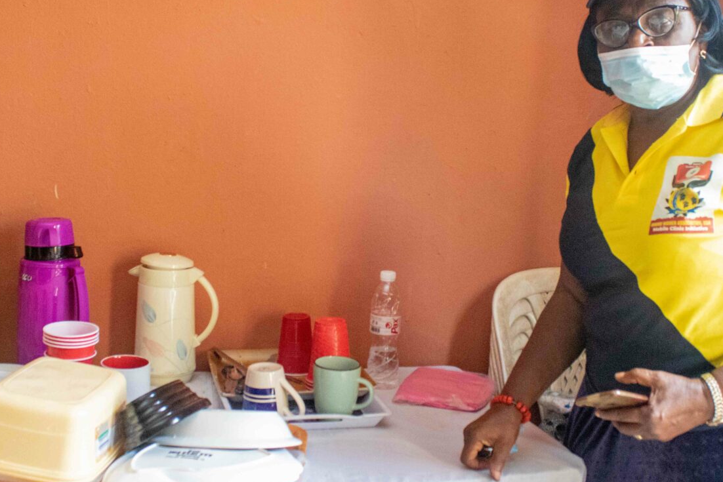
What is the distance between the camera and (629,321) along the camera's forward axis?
122 cm

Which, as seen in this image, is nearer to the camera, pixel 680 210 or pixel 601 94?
pixel 680 210

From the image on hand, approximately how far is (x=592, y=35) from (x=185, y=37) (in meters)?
0.88

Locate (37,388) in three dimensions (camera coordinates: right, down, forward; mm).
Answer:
(-449, 204, 1022)

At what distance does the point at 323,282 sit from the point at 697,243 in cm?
93

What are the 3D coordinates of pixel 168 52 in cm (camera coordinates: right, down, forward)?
(-43, -42, 165)

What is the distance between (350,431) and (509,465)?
0.30 meters

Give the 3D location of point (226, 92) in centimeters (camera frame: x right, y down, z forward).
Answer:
(-31, -34, 170)

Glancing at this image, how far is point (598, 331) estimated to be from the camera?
1300 mm

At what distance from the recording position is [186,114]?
1678 millimetres

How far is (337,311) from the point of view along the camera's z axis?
184cm

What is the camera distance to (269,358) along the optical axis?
171cm

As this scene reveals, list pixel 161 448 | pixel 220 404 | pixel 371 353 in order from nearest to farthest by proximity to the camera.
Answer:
pixel 161 448 < pixel 220 404 < pixel 371 353

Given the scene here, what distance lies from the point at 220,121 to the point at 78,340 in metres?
0.64

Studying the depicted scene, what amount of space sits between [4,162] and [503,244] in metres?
1.22

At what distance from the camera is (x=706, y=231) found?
3.70ft

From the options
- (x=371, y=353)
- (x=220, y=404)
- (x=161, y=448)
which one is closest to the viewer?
(x=161, y=448)

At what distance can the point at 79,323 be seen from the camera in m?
1.33

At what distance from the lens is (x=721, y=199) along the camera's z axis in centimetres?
112

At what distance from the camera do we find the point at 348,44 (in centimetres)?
177

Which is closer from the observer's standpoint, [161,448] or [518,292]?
[161,448]

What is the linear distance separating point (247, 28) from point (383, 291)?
709mm
